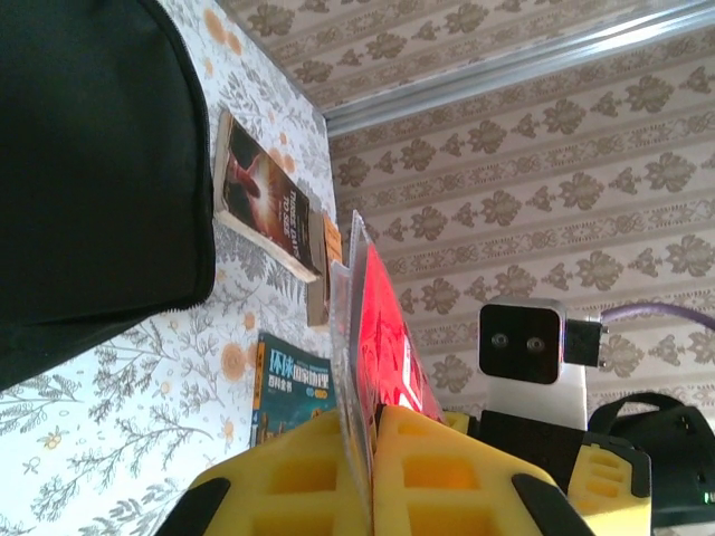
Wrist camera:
Input: How much more distant from the viewpoint is the surface at 635,51 than the surface at 197,297?
Output: approx. 52.2 cm
Input: Between the surface at 635,51 and the surface at 28,252, what's the distance?
Output: approx. 91.4 cm
Input: From the camera's point of view, is the surface at 294,131 or the surface at 28,252 farther away?
Output: the surface at 294,131
Input: Range to the surface at 372,232?
Output: approx. 86.9 cm
Input: Looking at this photo, what's the depth of the surface at 336,125?
Output: approx. 91.3 cm
Input: Taking 70 cm as the threshold, is the surface at 402,158 beyond it from the camera?
Output: yep
Input: Taking depth into account, what's the distance between the surface at 197,297 and the surface at 294,131?
Output: approx. 53.6 cm
